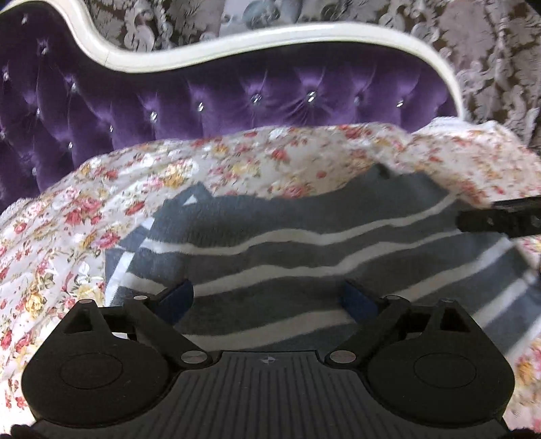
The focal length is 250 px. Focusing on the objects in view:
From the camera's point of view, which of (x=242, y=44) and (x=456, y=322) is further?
(x=242, y=44)

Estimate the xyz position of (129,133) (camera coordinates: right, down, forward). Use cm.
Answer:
(-25.0, -16.9, 38.8)

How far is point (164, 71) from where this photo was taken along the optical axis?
35.4 centimetres

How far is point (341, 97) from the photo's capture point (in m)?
0.378

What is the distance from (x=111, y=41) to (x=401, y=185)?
54.2 cm

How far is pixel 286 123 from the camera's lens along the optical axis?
40.0 centimetres

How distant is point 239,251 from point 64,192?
308 mm

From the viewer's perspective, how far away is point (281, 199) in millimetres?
238

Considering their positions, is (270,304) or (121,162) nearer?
(270,304)

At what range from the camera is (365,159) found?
30.5cm

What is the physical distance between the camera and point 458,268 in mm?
147

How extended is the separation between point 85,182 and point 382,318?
0.396 meters

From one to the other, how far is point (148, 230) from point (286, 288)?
0.137m

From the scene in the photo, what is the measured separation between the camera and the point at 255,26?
0.333 meters

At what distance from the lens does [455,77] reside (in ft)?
1.233

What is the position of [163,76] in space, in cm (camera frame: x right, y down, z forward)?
(-18.1, -26.1, 35.6)

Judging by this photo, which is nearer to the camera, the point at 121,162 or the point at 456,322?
the point at 456,322

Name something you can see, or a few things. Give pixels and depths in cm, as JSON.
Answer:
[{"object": "purple tufted headboard", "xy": [236, 98], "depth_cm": 37.9}, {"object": "floral bedspread", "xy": [101, 209], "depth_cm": 24.8}]
